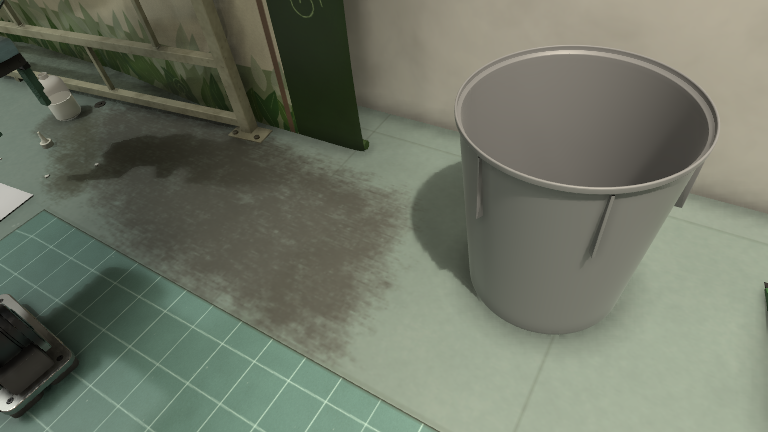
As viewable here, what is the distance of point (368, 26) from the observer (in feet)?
2.774

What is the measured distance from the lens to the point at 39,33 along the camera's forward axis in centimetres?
103.5

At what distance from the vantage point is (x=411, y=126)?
92.6 cm

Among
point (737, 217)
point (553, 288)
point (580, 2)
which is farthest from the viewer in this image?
point (737, 217)

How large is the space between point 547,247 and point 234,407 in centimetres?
40.5

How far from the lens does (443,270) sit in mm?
684

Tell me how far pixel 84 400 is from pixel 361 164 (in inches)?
20.96

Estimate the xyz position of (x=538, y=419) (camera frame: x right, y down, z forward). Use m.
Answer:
(0.170, 0.224, 0.531)

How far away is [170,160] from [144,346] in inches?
16.17

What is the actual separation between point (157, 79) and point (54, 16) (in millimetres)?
373

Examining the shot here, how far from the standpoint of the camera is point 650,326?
1.945 feet

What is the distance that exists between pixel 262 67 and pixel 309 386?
0.569 meters

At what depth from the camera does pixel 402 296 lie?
0.661 meters

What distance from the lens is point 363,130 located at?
93.3 cm

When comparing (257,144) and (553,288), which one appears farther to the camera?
(257,144)

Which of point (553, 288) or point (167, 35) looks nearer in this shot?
point (553, 288)

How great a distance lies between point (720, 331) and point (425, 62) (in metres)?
0.581

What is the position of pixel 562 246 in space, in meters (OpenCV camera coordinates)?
(0.170, 0.029, 0.461)

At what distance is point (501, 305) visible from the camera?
0.596 m

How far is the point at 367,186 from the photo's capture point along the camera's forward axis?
2.695 feet

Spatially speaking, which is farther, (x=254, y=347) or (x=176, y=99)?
(x=176, y=99)

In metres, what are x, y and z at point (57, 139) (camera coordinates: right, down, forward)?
(-0.694, -0.162, 1.025)

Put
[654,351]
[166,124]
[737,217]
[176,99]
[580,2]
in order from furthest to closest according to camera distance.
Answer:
[176,99], [166,124], [737,217], [580,2], [654,351]
